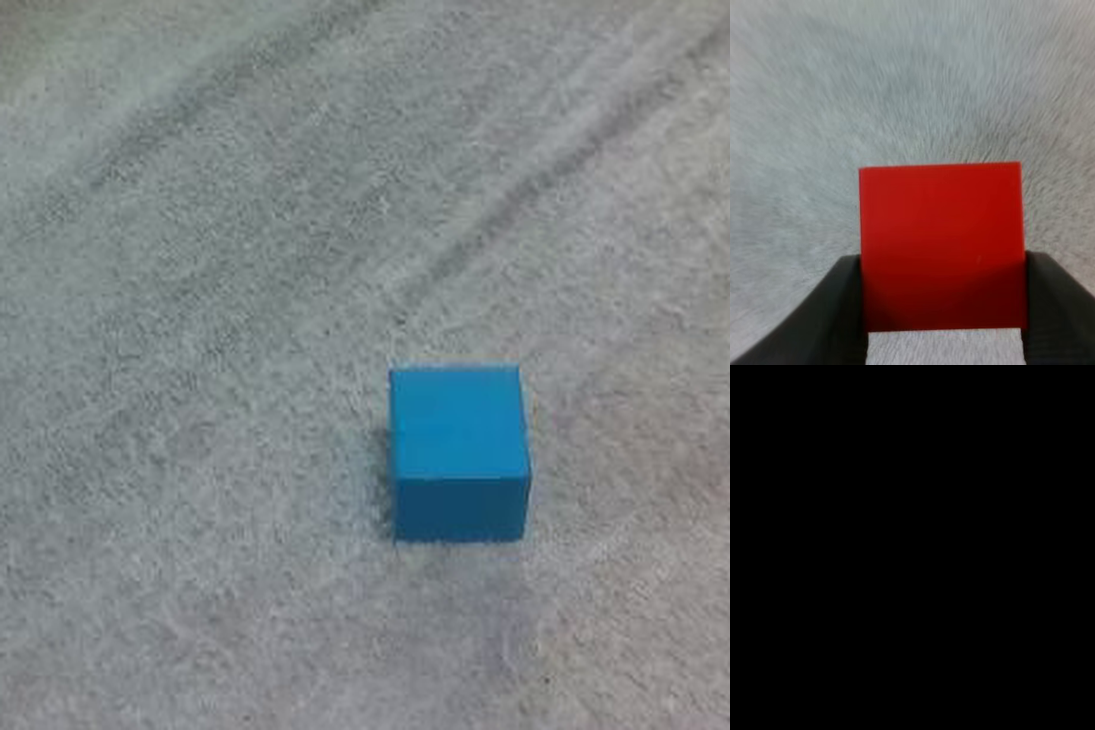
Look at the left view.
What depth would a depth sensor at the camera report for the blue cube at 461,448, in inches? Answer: 15.7 inches
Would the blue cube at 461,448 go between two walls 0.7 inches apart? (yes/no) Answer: no
